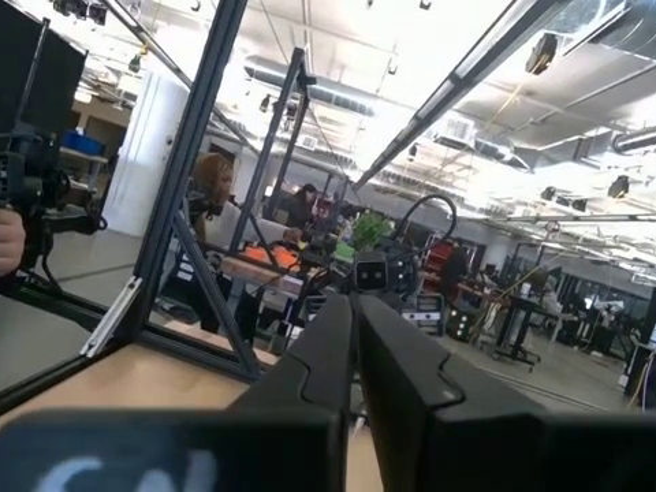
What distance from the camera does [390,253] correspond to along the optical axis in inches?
25.12

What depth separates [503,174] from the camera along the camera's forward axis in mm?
4956

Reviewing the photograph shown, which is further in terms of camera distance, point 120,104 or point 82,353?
point 120,104

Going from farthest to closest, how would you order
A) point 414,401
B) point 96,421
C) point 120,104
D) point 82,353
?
point 120,104, point 82,353, point 414,401, point 96,421

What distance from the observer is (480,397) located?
6.2 centimetres

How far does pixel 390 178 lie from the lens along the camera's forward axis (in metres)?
4.97

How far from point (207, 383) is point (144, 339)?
0.523ft

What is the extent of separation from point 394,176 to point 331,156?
759 millimetres

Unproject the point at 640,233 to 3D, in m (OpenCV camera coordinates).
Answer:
(3.318, -0.138, 4.876)

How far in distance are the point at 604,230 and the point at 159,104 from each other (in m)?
4.95

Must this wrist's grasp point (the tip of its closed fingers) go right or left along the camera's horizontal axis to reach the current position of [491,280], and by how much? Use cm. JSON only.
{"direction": "right", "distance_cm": 178.6}

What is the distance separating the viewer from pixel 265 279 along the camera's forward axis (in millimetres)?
2103

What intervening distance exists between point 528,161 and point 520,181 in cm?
21.6

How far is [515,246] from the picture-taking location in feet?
16.41

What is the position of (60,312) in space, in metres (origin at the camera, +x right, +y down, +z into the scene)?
(-0.497, 0.123, 0.795)

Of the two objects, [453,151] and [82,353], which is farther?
[453,151]

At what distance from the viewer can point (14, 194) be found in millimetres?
687

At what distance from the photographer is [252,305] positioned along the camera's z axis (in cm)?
211.9

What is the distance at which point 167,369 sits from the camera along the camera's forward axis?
71.5 centimetres

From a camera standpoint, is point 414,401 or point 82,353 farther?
point 82,353

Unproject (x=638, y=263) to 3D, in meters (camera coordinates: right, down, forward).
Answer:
(3.312, 0.183, 4.889)

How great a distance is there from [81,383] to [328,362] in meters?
0.64

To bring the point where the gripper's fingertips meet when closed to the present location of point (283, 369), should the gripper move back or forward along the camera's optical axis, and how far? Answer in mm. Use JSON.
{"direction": "back", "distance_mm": 42}

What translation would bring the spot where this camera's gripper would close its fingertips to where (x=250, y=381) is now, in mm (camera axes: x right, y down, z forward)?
(-139, 217, 654)

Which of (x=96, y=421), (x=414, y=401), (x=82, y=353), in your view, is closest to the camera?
(x=96, y=421)

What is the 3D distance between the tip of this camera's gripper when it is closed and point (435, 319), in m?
0.52
